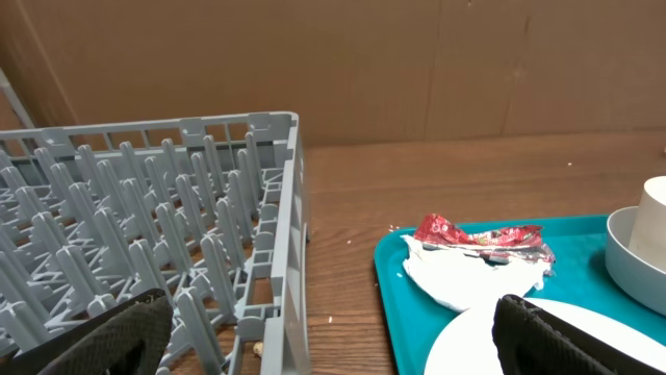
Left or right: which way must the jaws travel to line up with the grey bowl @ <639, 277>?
right
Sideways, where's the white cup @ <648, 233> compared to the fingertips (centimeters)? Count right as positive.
25.7
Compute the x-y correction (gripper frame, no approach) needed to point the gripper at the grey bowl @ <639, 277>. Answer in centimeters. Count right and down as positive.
[24.9, 11.3]
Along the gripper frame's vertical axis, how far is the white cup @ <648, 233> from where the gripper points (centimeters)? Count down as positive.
8.1
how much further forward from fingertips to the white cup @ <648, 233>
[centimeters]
15.9
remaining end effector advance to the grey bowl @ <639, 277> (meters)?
0.143
